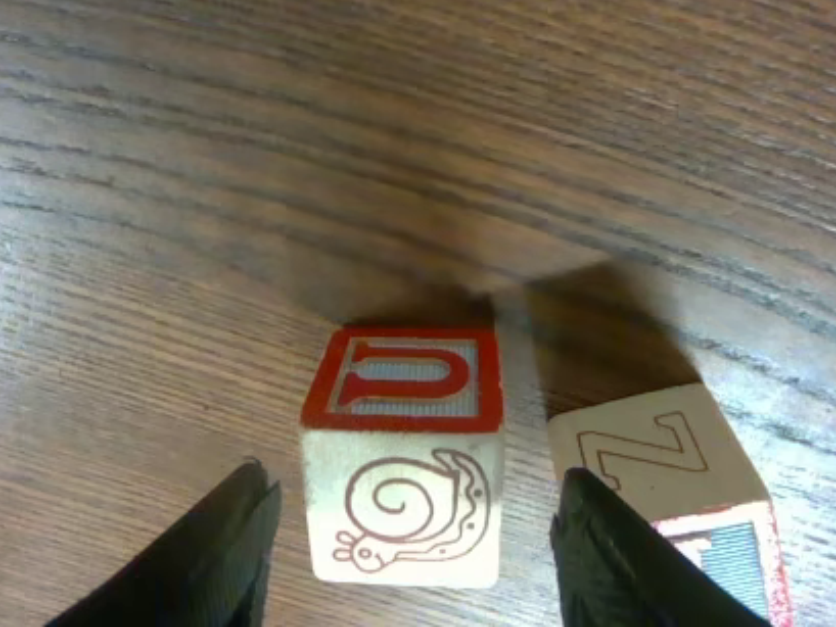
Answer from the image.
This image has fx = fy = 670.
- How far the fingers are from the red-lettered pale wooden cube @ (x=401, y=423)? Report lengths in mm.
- about 12 millimeters
